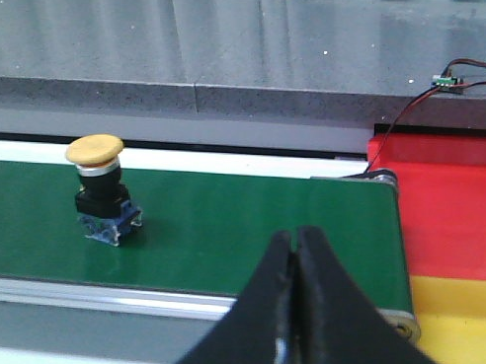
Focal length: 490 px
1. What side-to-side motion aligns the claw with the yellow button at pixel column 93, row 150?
Left by 5.6 in
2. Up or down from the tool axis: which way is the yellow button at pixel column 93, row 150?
Down
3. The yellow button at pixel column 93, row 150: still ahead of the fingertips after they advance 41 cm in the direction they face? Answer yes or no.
No
